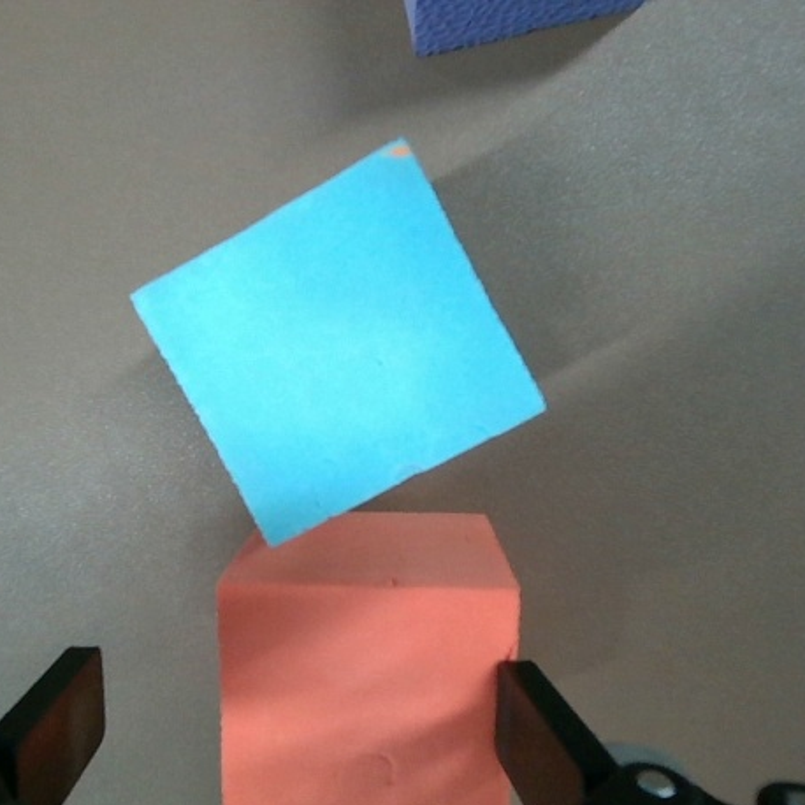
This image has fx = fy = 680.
If the robot must leave behind whichever item appears nearer the top of the photo, which of the orange block at (369, 628) or the light blue block at (338, 350) does it take? The orange block
If y counts upward from the bottom of the image, does max(y of the light blue block at (338, 350), y of the orange block at (369, 628)) equal the y of the light blue block at (338, 350)? Yes
